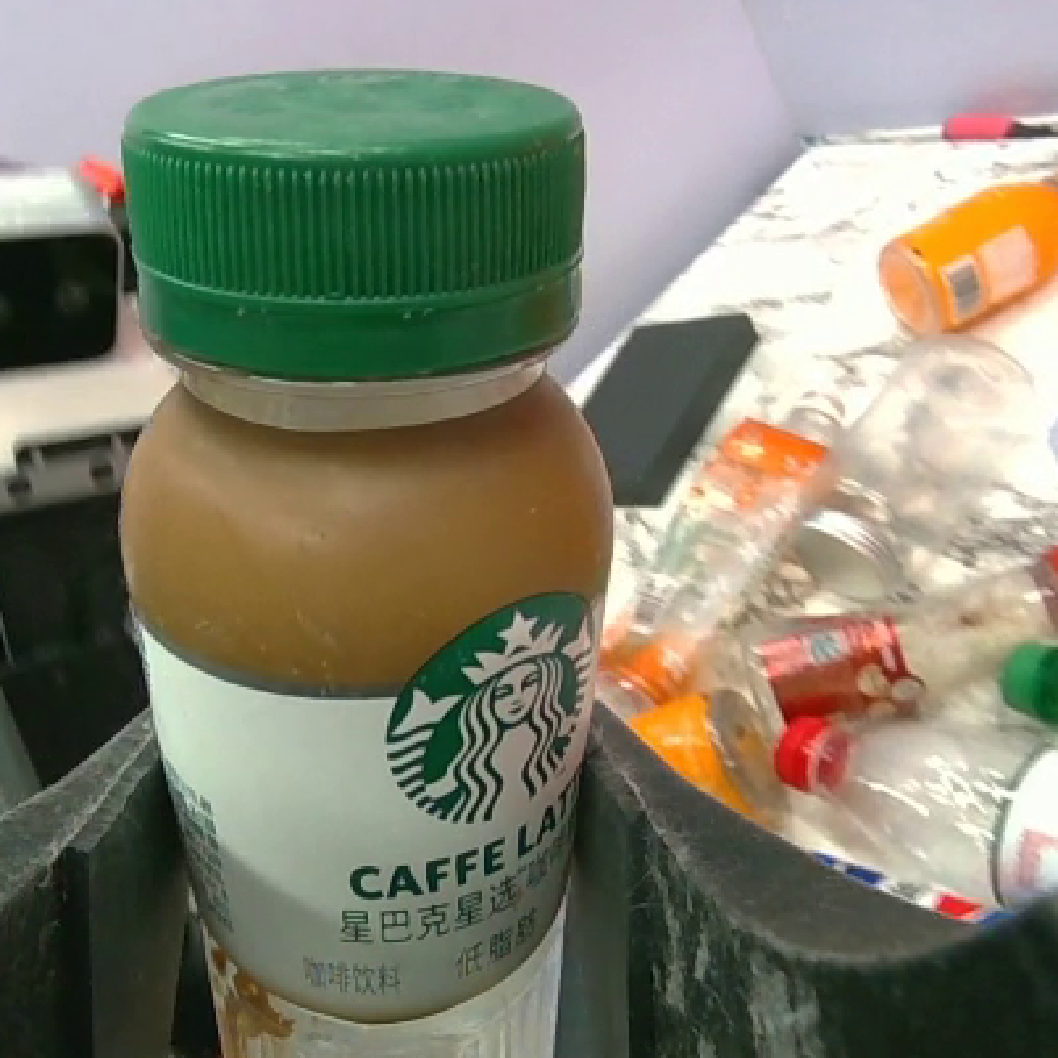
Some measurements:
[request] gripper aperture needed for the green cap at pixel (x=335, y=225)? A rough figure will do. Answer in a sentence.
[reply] The real width of the green cap at pixel (x=335, y=225) is roughly 4 centimetres.
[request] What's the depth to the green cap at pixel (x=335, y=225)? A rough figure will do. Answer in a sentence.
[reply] The camera's distance to the green cap at pixel (x=335, y=225) comes out to 8 centimetres.
